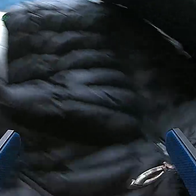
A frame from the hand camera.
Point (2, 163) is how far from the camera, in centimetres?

8 centimetres

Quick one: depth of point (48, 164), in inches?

6 inches

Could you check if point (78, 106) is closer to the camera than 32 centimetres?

yes

